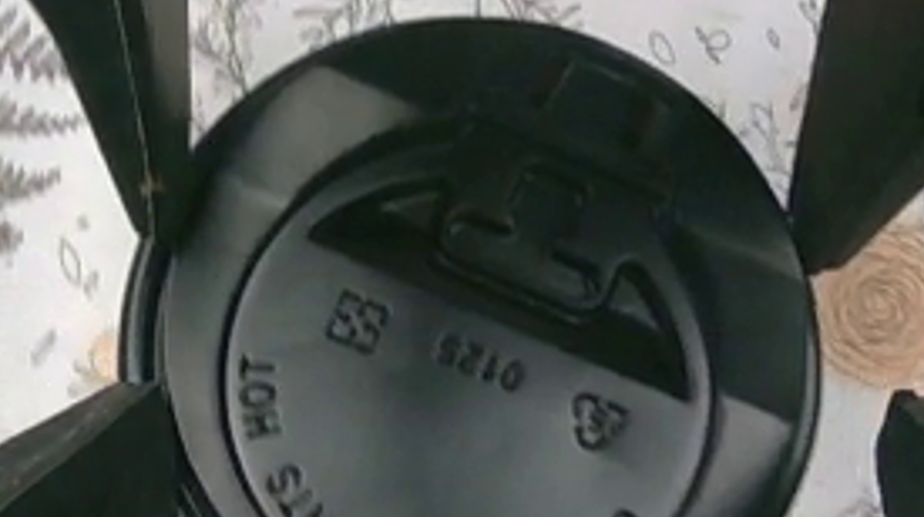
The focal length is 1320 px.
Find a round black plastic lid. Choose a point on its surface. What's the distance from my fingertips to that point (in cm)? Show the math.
Where the fingertips would meet: pixel (525, 423), depth ≈ 14.9 cm
Round black plastic lid: pixel (478, 337), depth ≈ 15.8 cm
Forward = object depth - fingertip depth = 15.8 - 14.9 = 0.9 cm
Right of the fingertips ≈ -0.6 cm
Down from the fingertips ≈ -0.9 cm
Total distance = √(forward² + right² + down²) = √(0.9² + (-0.6)² + (-0.9)²) = 1.4 cm
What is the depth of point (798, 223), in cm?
17.1
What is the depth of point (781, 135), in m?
0.303
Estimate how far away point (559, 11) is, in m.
0.301
